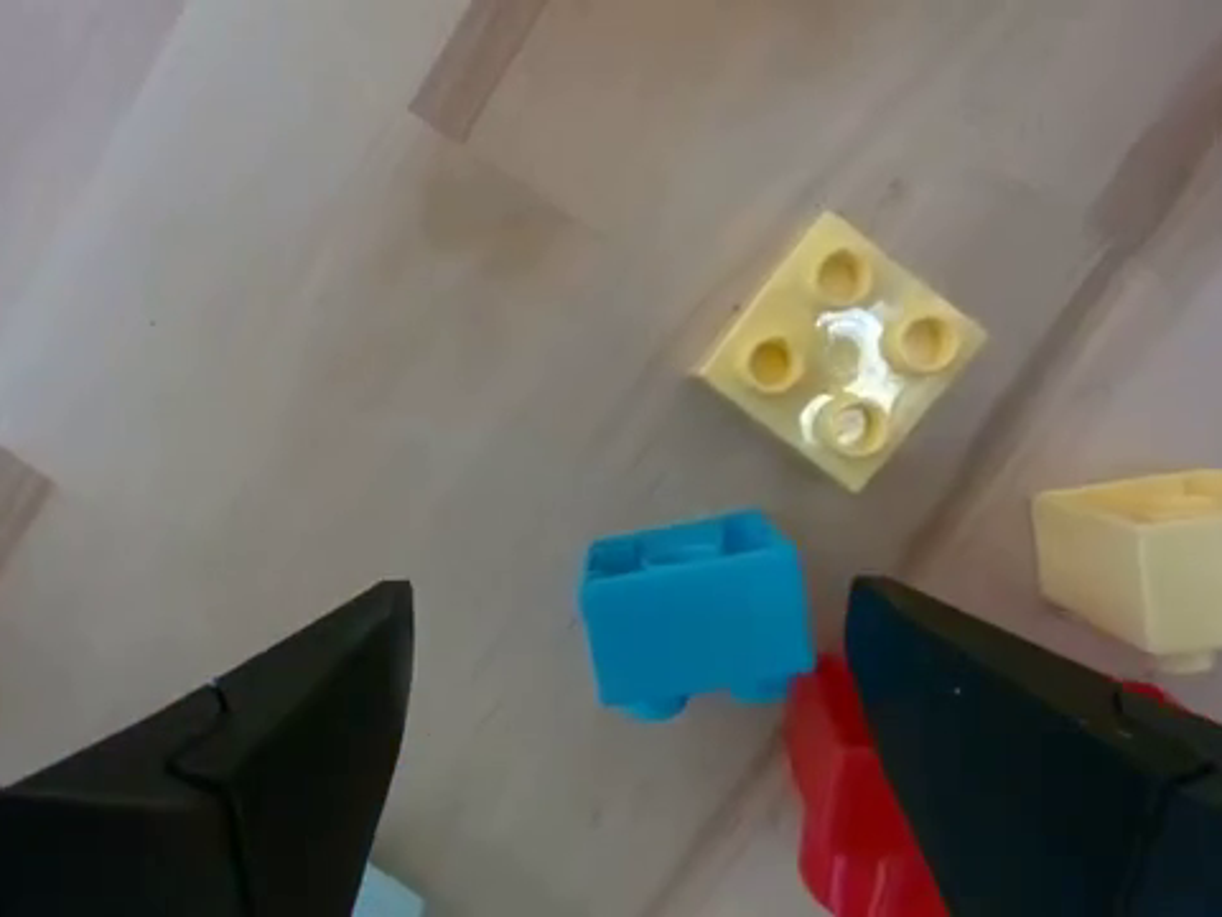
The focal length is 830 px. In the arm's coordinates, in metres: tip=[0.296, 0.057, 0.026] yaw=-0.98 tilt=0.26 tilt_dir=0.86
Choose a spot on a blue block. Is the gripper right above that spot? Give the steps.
Blue block: at (693, 612)
Going straight down, the gripper lands at: (634, 590)
Offset right in the image ≈ 0.009 m
Offset up in the image ≈ -0.003 m
Image right, in the arm's axes = (cos(yaw), sin(yaw)) = (cos(-0.98), sin(-0.98)) = (0.557, -0.830)
Image up, in the arm's axes = (-sin(yaw), cos(yaw)) = (0.830, 0.557)
Move = offset right × image right + offset up × image up = 0.009 × (0.557, -0.830) + (-0.003) × (0.830, 0.557) = (0.003, -0.009) m
New position = tip + move = (0.296, 0.057) + (0.003, -0.009) = (0.299, 0.048) m
Length of the move = √(0.003² + (-0.009)²) = 0.009 m
Lined up (within 0.02 m)? 0.009 < 0.02, so yes
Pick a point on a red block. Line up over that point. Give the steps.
Red block: at (836, 762)
Going straight down, the gripper lands at: (634, 590)
Offset right in the image ≈ 0.031 m
Offset up in the image ≈ -0.028 m
Image right, in the arm's axes = (cos(yaw), sin(yaw)) = (cos(-0.98), sin(-0.98)) = (0.557, -0.830)
Image up, in the arm's axes = (-sin(yaw), cos(yaw)) = (0.830, 0.557)
Move = offset right × image right + offset up × image up = 0.031 × (0.557, -0.830) + (-0.028) × (0.830, 0.557) = (-0.006, -0.041) m
New position = tip + move = (0.296, 0.057) + (-0.006, -0.041) = (0.290, 0.016) m
Length of the move = √((-0.006)² + (-0.041)²) = 0.041 m
Lined up before the move (within 0.02 m)? 0.041 ≥ 0.02, so no
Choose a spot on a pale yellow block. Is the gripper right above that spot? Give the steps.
Pale yellow block: at (1200, 561)
Going straight down, the gripper lands at: (634, 590)
Offset right in the image ≈ 0.079 m
Offset up in the image ≈ 0.005 m
Image right, in the arm's axes = (cos(yaw), sin(yaw)) = (cos(-0.98), sin(-0.98)) = (0.557, -0.830)
Image up, in the arm's axes = (-sin(yaw), cos(yaw)) = (0.830, 0.557)
Move = offset right × image right + offset up × image up = 0.079 × (0.557, -0.830) + 0.005 × (0.830, 0.557) = (0.048, -0.063) m
New position = tip + move = (0.296, 0.057) + (0.048, -0.063) = (0.344, -0.006) m
Length of the move = √(0.048² + (-0.063)²) = 0.079 m
Lined up (within 0.02 m)? 0.079 ≥ 0.02, so no
